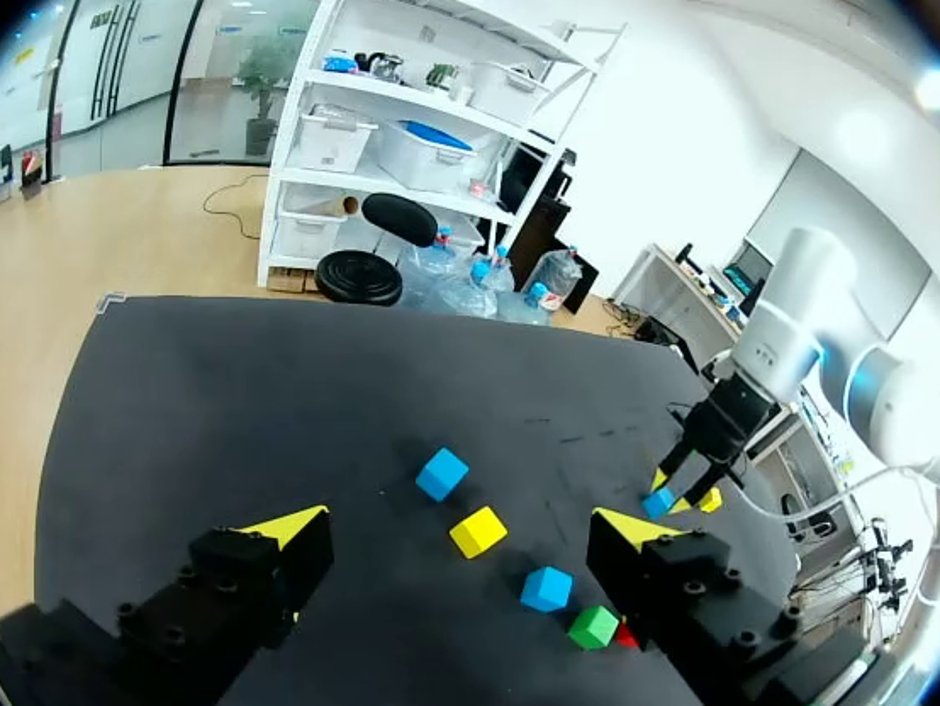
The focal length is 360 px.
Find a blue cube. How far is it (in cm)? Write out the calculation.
Location: (445, 469)
Edges: (426, 491), (457, 457)
Apparent size = √((457 - 426)² + (491 - 457)²) = 46 px
Physical size ≈ 3.9 cm
Depth = focal length · physical size / apparent size = 360 · 3.9 / 46 = 30.5 cm
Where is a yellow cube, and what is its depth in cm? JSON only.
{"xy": [479, 532], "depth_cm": 26.6}
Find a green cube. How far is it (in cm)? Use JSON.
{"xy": [591, 630], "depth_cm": 23.4}
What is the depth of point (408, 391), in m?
0.374
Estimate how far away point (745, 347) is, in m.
0.283
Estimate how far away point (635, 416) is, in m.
0.532
